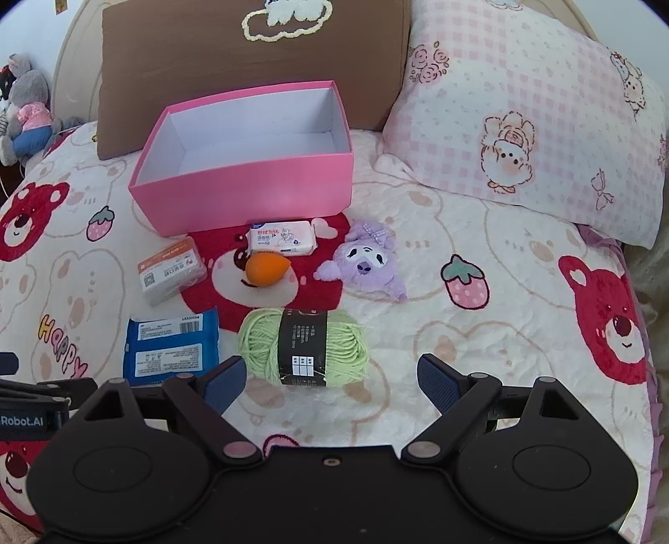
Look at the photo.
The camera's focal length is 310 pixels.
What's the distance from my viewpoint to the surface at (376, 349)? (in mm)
326 mm from the camera.
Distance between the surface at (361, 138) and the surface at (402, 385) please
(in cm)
41 cm or so.
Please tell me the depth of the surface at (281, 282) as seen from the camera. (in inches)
Looks like 14 in.
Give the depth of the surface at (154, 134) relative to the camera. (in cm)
It's roughly 37 cm from the lens.
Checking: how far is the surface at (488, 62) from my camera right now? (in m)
Roughly 0.34 m from the viewpoint.
